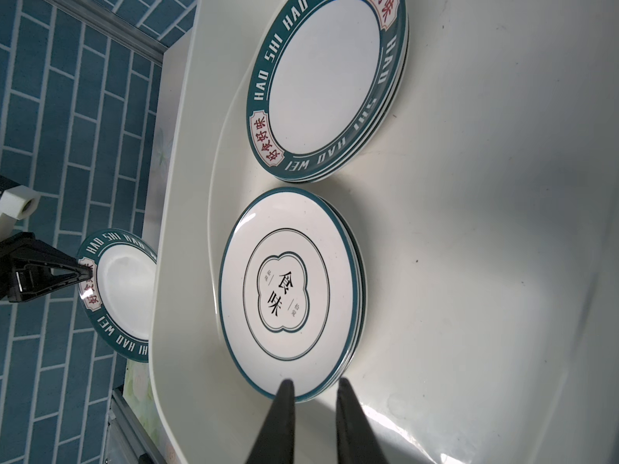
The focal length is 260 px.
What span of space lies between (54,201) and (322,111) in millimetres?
569

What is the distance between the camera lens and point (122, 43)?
57.6cm

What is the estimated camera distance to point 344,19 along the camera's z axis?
236 millimetres

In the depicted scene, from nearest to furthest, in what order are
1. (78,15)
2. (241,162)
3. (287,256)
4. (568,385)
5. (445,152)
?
1. (568,385)
2. (445,152)
3. (287,256)
4. (241,162)
5. (78,15)

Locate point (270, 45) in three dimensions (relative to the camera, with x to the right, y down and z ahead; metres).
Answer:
(-0.042, -0.189, 0.290)

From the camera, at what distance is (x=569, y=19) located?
15.3 cm

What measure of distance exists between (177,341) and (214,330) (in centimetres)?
4.3

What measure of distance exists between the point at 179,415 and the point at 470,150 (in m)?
0.318

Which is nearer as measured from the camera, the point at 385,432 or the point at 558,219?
the point at 558,219

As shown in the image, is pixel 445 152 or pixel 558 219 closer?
pixel 558 219

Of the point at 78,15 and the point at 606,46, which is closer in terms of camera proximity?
the point at 606,46

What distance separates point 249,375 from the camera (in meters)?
0.252

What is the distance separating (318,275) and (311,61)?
194 millimetres

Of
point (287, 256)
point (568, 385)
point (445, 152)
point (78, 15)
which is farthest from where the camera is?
point (78, 15)

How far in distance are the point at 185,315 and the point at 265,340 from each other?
0.099 metres

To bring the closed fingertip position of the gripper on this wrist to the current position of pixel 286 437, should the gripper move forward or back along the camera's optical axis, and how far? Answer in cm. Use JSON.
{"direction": "back", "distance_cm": 2.5}

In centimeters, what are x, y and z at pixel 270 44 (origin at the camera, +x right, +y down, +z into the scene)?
(-4.2, -19.0, 29.0)

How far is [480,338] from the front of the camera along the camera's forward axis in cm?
16.1

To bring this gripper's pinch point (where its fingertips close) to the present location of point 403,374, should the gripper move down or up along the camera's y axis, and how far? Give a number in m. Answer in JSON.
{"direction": "down", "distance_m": 0.045}

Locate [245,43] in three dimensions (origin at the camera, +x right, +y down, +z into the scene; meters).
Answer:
(-0.071, -0.196, 0.298)

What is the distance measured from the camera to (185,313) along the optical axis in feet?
0.951

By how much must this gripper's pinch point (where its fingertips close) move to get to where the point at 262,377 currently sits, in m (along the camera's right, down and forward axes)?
(-0.045, 0.077, 0.153)

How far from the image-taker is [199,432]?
22.2cm

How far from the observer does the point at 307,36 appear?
0.264 meters

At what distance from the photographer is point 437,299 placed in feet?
0.589

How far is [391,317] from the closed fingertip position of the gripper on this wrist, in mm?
125

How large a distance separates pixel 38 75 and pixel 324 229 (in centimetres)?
62.4
